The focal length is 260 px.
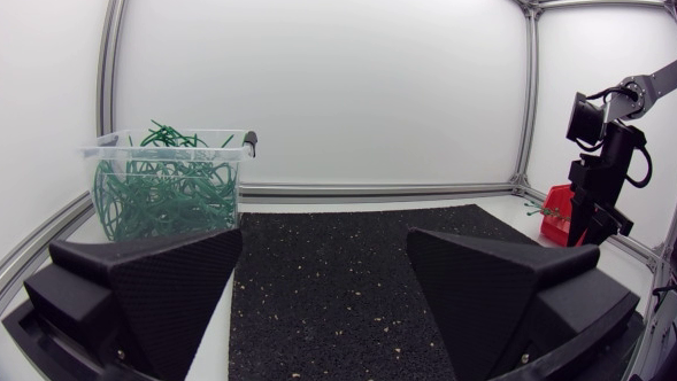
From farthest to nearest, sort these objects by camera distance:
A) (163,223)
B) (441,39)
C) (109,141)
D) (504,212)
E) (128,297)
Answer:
(504,212) > (441,39) > (109,141) > (163,223) > (128,297)

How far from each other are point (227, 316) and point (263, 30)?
568 mm

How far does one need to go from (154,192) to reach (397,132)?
58.2cm

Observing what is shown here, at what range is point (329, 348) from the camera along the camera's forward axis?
0.750 feet

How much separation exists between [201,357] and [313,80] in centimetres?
57.5

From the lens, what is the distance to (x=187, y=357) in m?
0.06

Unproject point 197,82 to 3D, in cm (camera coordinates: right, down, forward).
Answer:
(-32.4, -24.4, 49.6)

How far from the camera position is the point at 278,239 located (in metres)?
0.42

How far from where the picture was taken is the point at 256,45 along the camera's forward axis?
50.6cm

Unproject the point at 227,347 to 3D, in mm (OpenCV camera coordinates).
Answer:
(-108, 161, 211)

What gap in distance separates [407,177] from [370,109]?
22.6 centimetres

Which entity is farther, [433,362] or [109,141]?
[109,141]

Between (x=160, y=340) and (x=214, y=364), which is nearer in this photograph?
(x=160, y=340)

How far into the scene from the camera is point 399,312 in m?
0.28

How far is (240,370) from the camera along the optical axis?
184 millimetres

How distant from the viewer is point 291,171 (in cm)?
63.3

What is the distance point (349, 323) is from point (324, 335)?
0.04 metres

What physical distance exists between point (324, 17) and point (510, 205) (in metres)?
0.79

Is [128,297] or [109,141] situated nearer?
[128,297]

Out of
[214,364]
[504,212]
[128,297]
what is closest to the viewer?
[128,297]

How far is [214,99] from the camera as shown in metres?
0.52

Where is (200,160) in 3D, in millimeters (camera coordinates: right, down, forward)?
(-161, -33, 273)

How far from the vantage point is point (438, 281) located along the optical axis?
0.08 m
